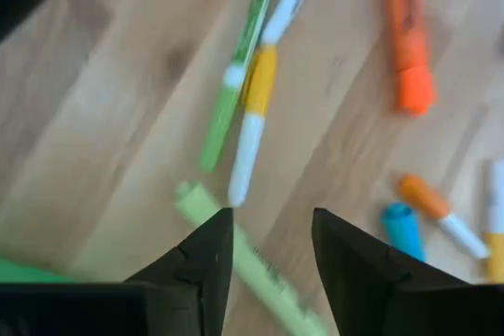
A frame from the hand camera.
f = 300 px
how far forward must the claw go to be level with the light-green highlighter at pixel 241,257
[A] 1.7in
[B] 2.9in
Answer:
[A] 1.7in
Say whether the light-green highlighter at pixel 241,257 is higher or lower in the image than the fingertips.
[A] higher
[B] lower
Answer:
[B] lower
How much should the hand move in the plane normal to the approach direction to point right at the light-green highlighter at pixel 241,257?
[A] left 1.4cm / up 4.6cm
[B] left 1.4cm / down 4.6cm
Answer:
[B] left 1.4cm / down 4.6cm
